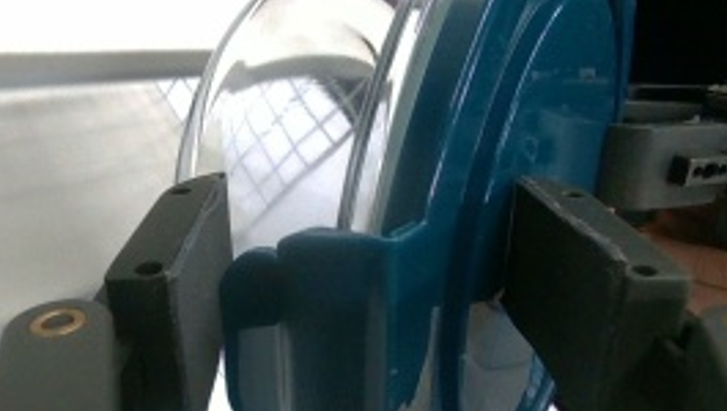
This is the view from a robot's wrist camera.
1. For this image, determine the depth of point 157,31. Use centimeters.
52.3 cm
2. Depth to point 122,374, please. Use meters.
0.070 m
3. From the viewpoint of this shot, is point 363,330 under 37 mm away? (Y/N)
N
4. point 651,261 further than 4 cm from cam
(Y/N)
Y
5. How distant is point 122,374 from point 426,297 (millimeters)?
48 mm
